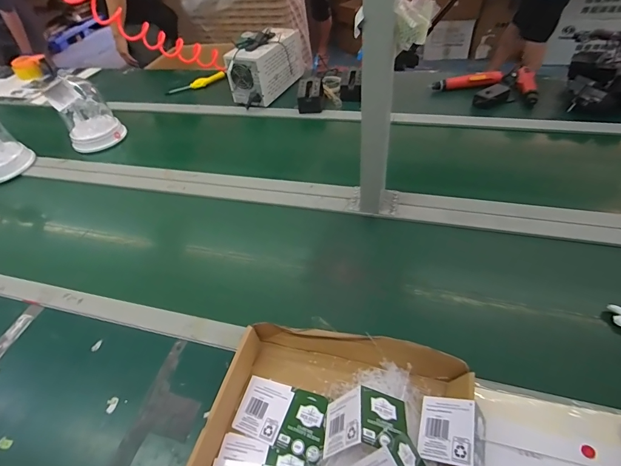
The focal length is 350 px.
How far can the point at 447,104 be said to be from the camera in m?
1.052

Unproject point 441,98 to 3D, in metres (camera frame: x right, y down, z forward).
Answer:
(0.397, -0.408, 1.065)

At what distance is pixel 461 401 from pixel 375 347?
0.124 metres

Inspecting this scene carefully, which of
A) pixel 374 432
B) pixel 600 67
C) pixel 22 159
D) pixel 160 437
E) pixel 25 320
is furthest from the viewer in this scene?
pixel 22 159

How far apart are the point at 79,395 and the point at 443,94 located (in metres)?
1.141

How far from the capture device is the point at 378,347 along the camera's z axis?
1.617ft

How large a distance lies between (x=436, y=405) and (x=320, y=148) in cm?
80.5

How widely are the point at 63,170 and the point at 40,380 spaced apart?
682 millimetres

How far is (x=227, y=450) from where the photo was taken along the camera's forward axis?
45.6 cm

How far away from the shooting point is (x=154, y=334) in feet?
1.935

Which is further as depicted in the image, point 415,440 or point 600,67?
point 600,67

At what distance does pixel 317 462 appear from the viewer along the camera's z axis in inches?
16.71

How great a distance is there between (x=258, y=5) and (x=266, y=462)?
1.715 metres

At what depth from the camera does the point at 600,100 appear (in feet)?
2.832

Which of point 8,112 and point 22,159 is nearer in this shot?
point 22,159

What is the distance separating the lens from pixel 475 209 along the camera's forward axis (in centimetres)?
73.1

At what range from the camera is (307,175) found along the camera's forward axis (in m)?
1.104

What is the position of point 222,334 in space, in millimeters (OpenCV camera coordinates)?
(-146, 168, 581)

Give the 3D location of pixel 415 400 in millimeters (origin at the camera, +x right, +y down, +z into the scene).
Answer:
(136, 218, 456)

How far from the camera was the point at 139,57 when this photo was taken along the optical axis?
1770 millimetres

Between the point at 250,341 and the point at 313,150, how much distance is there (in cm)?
70.9

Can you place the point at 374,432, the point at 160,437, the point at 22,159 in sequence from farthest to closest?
the point at 22,159, the point at 160,437, the point at 374,432

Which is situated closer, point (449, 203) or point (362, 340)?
point (362, 340)
